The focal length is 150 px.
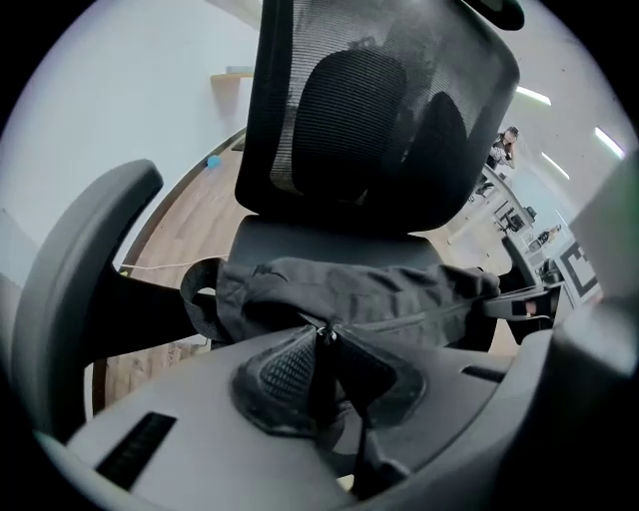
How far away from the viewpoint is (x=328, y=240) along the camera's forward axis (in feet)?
0.89

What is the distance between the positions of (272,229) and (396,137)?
0.818ft

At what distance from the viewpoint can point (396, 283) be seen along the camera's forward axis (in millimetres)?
163

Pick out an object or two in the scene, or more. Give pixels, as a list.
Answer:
- bag (378, 289)

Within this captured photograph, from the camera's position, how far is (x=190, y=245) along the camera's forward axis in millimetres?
641

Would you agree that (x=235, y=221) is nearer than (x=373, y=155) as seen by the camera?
No

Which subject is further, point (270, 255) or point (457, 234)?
point (457, 234)

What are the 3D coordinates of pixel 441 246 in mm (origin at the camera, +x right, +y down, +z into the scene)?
(1108, -73, 1141)

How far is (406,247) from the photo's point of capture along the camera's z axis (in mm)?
314

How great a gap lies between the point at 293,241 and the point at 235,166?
1265 mm

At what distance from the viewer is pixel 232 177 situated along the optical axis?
0.98m

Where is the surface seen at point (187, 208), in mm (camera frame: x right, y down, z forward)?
(-828, -290, 745)

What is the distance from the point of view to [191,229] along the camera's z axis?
0.68m

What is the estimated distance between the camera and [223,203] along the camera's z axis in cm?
82.7

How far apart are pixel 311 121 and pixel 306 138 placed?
23 mm

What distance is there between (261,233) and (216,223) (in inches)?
27.68

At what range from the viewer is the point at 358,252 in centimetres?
27.0

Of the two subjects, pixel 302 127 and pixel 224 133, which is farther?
pixel 224 133
